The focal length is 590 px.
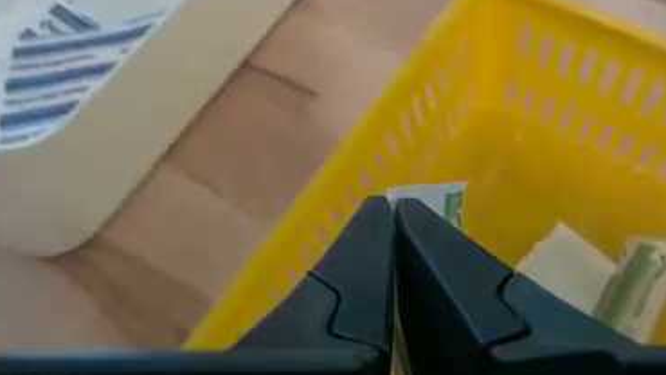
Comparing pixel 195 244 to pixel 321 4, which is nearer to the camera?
pixel 195 244

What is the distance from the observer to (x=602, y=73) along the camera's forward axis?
0.578ft

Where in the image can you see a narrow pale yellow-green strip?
(429, 206)

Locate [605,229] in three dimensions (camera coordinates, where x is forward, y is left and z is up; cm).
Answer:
(19.3, -9.0, -1.4)

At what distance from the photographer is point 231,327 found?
5.90 inches

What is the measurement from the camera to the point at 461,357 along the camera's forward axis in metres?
0.069

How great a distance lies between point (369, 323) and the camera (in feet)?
0.212

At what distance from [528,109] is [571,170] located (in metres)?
0.026

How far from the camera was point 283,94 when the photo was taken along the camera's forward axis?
9.44 inches

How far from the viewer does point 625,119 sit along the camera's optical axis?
0.184 meters

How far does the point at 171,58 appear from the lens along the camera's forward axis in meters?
0.206

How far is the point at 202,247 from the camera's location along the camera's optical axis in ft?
0.714

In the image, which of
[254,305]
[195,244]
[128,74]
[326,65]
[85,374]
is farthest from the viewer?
[326,65]

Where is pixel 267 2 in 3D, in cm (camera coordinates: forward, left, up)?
(23.8, 2.7, 7.6)

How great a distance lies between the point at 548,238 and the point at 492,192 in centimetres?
2.5

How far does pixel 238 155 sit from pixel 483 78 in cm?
9.8

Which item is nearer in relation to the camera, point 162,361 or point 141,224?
point 162,361

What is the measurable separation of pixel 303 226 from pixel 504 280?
8.7cm
